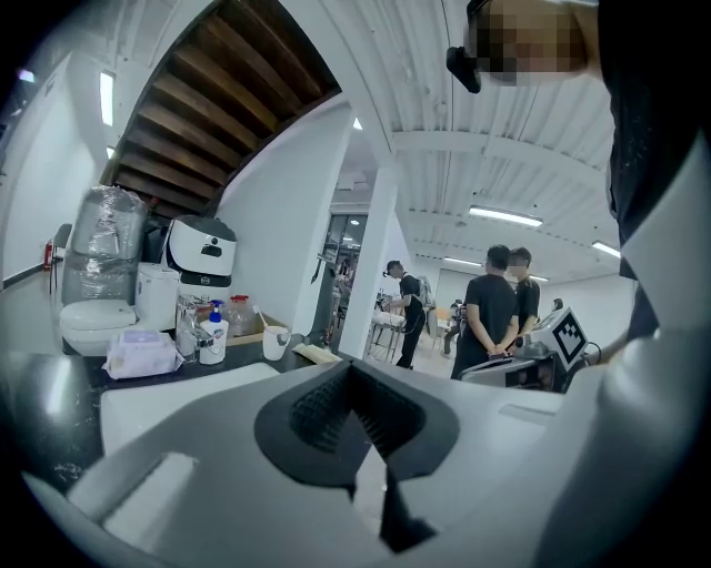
Locate any cup and estimate the distance from the camera (metres). Return JSON. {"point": [276, 344], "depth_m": 0.47}
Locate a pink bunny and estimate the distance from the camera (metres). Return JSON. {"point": null, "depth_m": null}
Estimate depth: point (x=250, y=191). (Unit: metres) Return JSON. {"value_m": 1.49}
Depth reading at point (x=481, y=186) in metres? Return JSON. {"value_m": 1.95}
